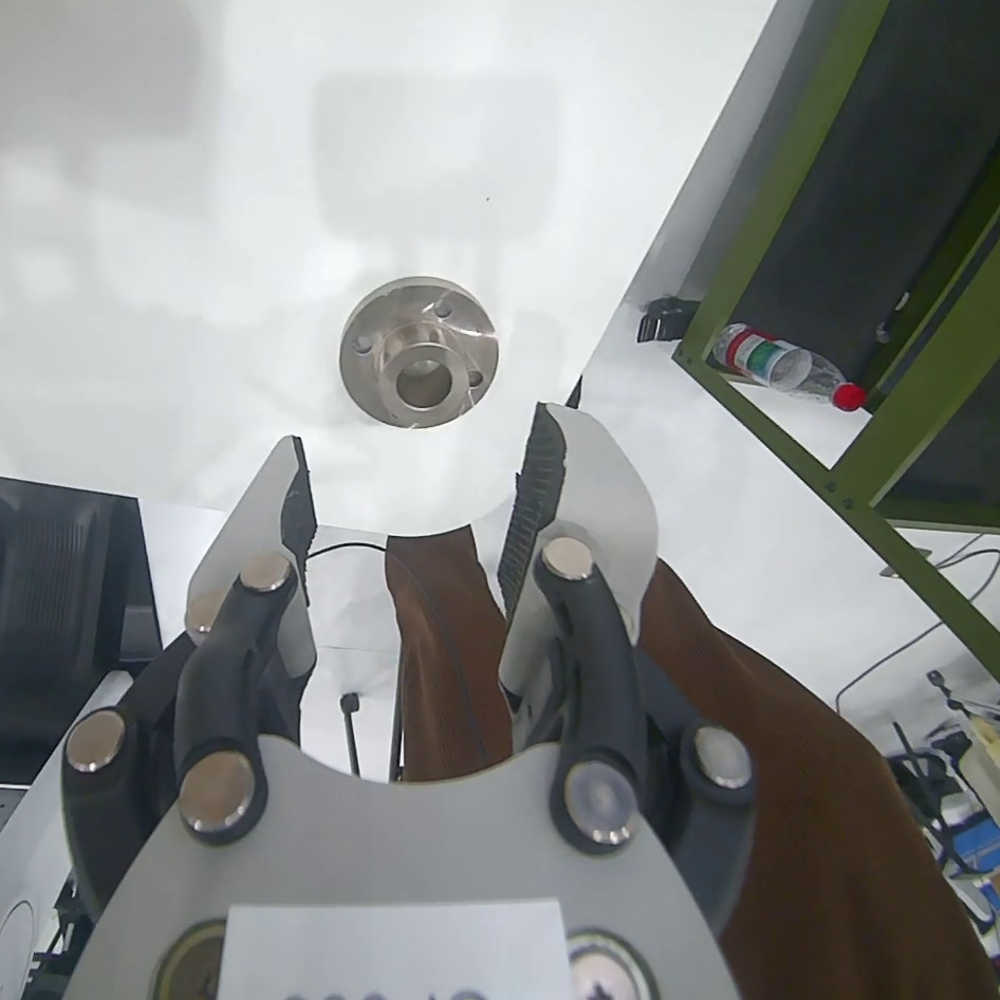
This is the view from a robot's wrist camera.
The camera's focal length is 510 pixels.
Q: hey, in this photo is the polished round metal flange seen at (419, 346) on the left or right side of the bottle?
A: left
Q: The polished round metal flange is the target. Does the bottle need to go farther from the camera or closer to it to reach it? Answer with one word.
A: closer
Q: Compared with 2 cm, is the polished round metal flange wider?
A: yes
